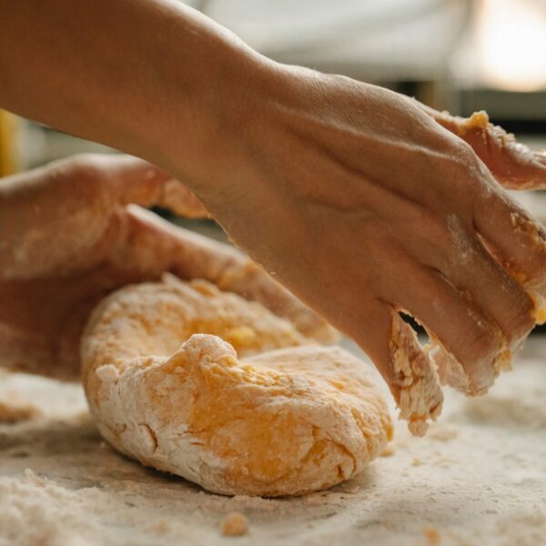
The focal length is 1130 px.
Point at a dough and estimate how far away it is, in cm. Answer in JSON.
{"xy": [227, 393], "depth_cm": 52.3}
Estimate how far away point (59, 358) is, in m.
0.721
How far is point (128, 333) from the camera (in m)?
0.622
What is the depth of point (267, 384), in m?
0.531
